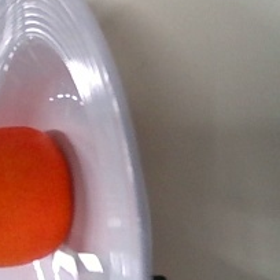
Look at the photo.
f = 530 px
> Check whether the distance from the camera to the spot at (139,29) is below 0.16 metres.
No.
> Compute the depth of the orange at pixel (6,198) in camera coordinates. A rough figure will do.
~0.21 metres.
> Judging by depth only, is the spot at (60,97) nearer to the viewer than the spot at (247,184)?
No.
> The spot at (265,214) is how far from the camera? A rough figure will do.
~0.19 metres.
> Next, the distance between the spot at (199,216) and the orange at pixel (6,198). A rough figure will do.
~0.08 metres.
> 0.1 metres — is the spot at (184,213) closer than that to the camera?
No.
